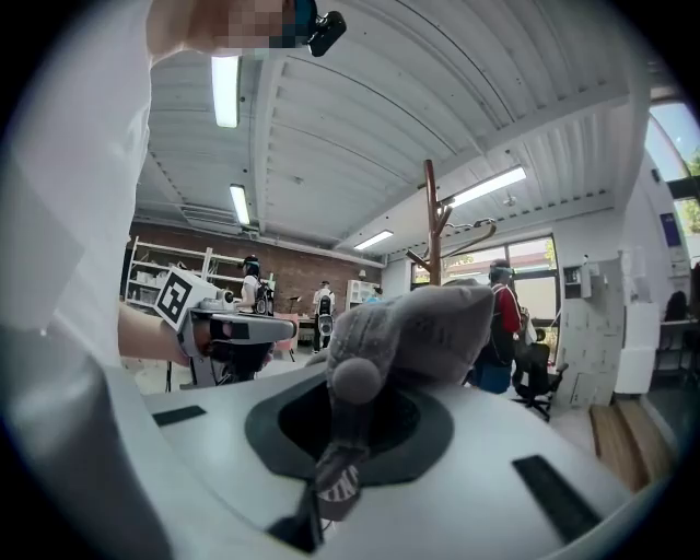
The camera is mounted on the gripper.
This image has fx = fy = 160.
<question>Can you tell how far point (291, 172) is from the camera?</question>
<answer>Roughly 2.01 meters.</answer>
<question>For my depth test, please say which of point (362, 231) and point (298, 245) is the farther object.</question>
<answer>Point (298, 245).</answer>
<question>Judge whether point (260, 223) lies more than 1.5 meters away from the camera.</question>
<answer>Yep.</answer>
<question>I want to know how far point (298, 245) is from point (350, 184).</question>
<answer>Roughly 2.35 meters.</answer>
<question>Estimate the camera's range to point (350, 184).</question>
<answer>Roughly 2.24 meters.</answer>
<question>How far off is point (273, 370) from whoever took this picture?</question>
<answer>Roughly 2.29 meters.</answer>
